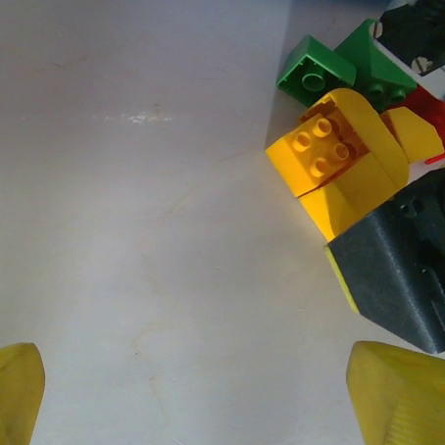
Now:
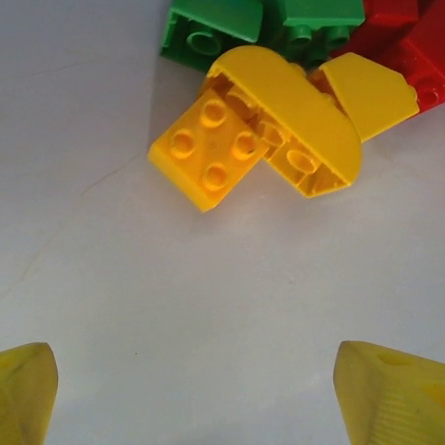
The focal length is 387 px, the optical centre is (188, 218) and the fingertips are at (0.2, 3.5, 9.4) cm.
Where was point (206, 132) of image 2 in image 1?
[316, 138]
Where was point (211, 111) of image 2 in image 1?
[322, 125]
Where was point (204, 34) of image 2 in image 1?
[317, 76]
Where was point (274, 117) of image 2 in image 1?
[360, 137]
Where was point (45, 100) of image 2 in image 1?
[201, 97]
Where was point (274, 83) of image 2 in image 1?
[363, 114]
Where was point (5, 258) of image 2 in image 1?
[161, 195]
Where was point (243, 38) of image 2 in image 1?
[346, 81]
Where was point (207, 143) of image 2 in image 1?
[315, 145]
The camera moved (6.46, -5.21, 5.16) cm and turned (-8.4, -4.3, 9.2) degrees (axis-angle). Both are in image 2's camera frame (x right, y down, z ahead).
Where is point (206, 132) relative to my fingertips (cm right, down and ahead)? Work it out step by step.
In image 1: (316, 138)
Lens distortion: small
Without the rotation = (316, 138) rotated by (8.4, 4.3, -9.2) degrees = (336, 50)
Shift in x = 336 - 206 = 130 px
Pixels from centre = 336 - 188 = 148 px
Depth = (focal length * move right - pixels from centre * move ahead) / shift = (387 * 6.46 - 148 * 5.16) / 130 = (2500.02 - 763.68) / 130 = 1736.34 / 130 = 13.4 cm
Right of the camera = (x - centre x) * depth / focal length = (206 - 188) * 13.4 / 387 = 0.6 cm
Down from the camera = (y - centre y) * depth / focal length = (132 - 218) * 13.4 / 387 = -3.0 cm
From the fingertips = (right, down, depth) - fingertips = (0.6, -3.0, 13.4) - (0.2, 3.5, 9.4) = (0.4, -6.5, 4.0) cm
If I closed now, would that point be between the fingertips? no
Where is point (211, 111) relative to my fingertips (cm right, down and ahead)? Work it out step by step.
In image 1: (322, 125)
Lens distortion: small
Without the rotation = (322, 125) rotated by (8.4, 4.3, -9.2) degrees = (341, 34)
Shift in x = 341 - 211 = 130 px
Pixels from centre = 341 - 188 = 153 px
Depth = (focal length * move right - pixels from centre * move ahead) / shift = (387 * 6.46 - 153 * 5.16) / 130 = (2500.02 - 789.48) / 130 = 1710.54 / 130 = 13.2 cm
Right of the camera = (x - centre x) * depth / focal length = (211 - 188) * 13.2 / 387 = 0.8 cm
Down from the camera = (y - centre y) * depth / focal length = (111 - 218) * 13.2 / 387 = -3.6 cm
From the fingertips = (right, down, depth) - fingertips = (0.8, -3.6, 13.2) - (0.2, 3.5, 9.4) = (0.6, -7.1, 3.8) cm
If I closed now, would that point be between the fingertips? no
